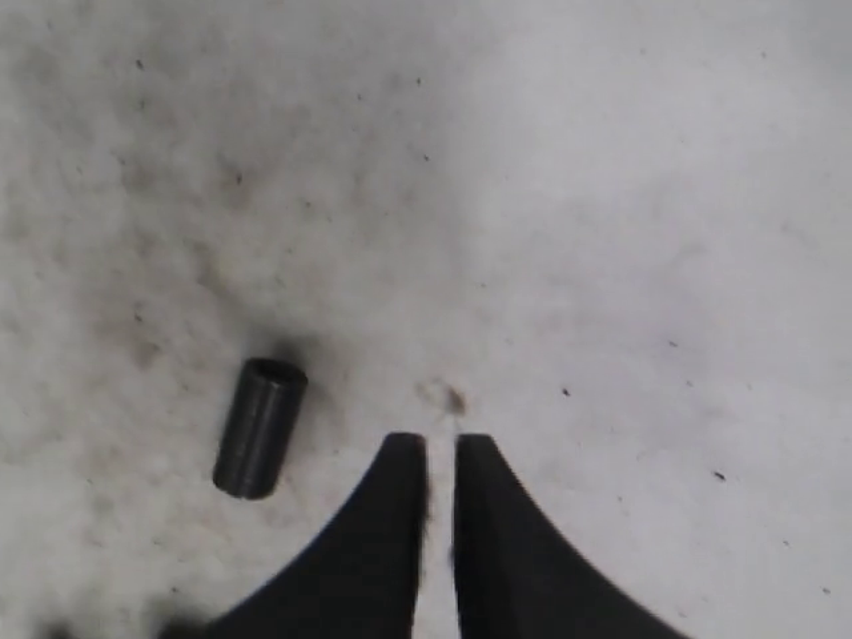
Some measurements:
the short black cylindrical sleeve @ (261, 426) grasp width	18 mm
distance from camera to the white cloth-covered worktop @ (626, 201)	176 mm
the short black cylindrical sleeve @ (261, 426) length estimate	38 mm
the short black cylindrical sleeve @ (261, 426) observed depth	176 mm
